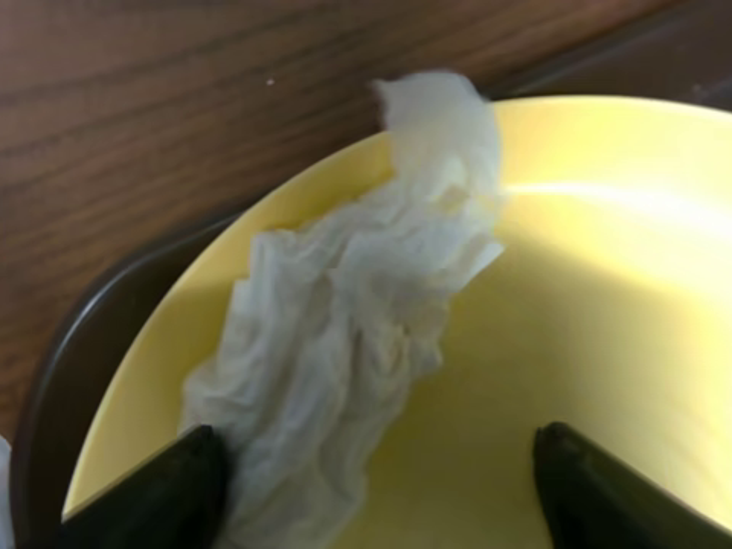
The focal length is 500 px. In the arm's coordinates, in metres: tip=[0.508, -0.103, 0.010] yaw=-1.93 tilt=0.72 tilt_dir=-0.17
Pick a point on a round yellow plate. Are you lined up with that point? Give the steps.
Round yellow plate: at (647, 305)
Spot straight below the gripper: (375, 448)
Gap right in the picture ~ 0.056 m
Gap up in the picture ~ 0.028 m
Picture right, in the arm's axes = (cos(yaw), sin(yaw)) = (cos(-1.93), sin(-1.93)) = (-0.352, -0.936)
Picture up, in the arm's axes = (-sin(yaw), cos(yaw)) = (0.936, -0.352)
Move = gap right * picture right + gap up * picture up = 0.056 * (-0.352, -0.936) + 0.028 * (0.936, -0.352) = (0.006, -0.062) m
Target = tip + move = (0.508, -0.103) + (0.006, -0.062) = (0.514, -0.165) m
Distance to move = sqrt(0.006**2 + (-0.062)**2) = 0.062 m
Lined up (within 0.02 m)? 0.062 >= 0.02, so no
